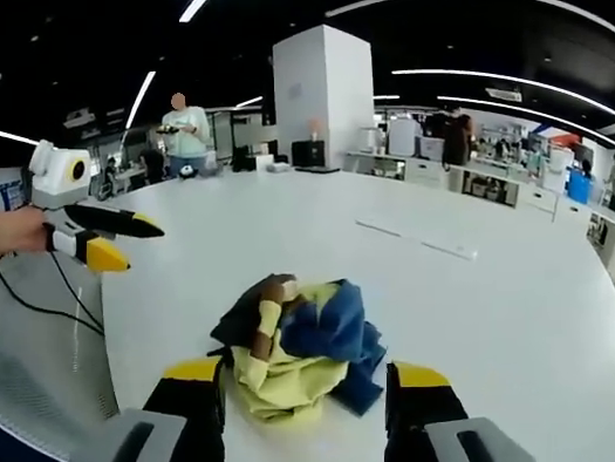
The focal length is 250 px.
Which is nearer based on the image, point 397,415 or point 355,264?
point 397,415

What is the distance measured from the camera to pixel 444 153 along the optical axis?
201.3 centimetres

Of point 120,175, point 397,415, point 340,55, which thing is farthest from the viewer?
point 120,175

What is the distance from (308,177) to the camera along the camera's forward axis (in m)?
1.160

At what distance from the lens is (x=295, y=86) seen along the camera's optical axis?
299.9 centimetres

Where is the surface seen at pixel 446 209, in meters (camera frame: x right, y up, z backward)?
(0.435, 0.072, -0.686)

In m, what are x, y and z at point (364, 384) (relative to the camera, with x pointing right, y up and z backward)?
(0.051, -0.133, -0.184)

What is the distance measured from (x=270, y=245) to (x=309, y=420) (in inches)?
14.25

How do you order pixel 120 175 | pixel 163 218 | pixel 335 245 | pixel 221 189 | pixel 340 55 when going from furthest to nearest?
pixel 120 175 > pixel 340 55 > pixel 221 189 > pixel 163 218 > pixel 335 245

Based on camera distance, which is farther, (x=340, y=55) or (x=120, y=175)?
(x=120, y=175)

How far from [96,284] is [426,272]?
0.639m

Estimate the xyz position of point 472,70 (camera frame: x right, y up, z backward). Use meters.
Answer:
(3.611, 3.561, -3.668)

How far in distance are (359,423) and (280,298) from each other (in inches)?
5.04

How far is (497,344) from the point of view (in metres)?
0.210

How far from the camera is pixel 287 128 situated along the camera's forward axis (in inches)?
130.43

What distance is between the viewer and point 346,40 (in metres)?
2.664

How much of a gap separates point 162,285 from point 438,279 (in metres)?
0.460

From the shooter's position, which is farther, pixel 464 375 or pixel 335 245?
pixel 335 245

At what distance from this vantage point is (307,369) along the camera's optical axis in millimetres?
171

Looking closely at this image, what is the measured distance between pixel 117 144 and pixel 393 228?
659.8cm

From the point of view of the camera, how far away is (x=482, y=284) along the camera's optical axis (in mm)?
327

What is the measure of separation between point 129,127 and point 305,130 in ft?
15.238

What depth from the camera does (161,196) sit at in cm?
108.2
